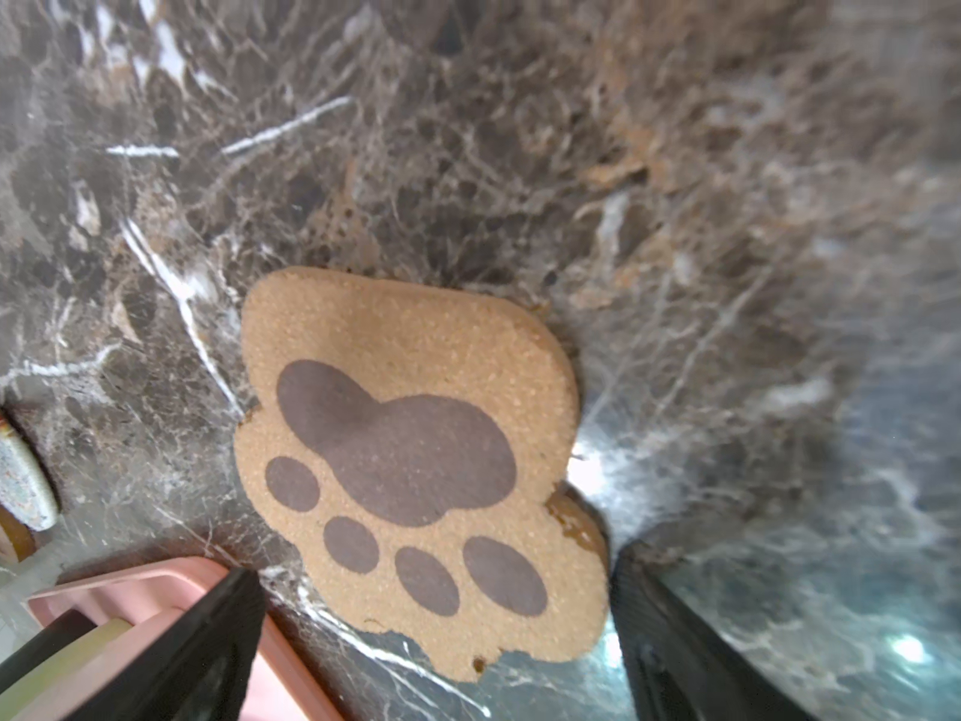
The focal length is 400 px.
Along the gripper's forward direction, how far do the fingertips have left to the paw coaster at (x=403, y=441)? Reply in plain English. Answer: In the pointing direction, the distance still to close between the jaws and the paw coaster at (x=403, y=441) is 19 millimeters.
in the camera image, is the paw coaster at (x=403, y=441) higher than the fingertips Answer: Yes.
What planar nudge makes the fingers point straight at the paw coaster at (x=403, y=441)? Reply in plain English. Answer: You point straight at the paw coaster at (x=403, y=441) after moving 9 millimeters left and 25 millimeters up.
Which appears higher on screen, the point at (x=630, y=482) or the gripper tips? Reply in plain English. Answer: The point at (x=630, y=482) is higher in the image.
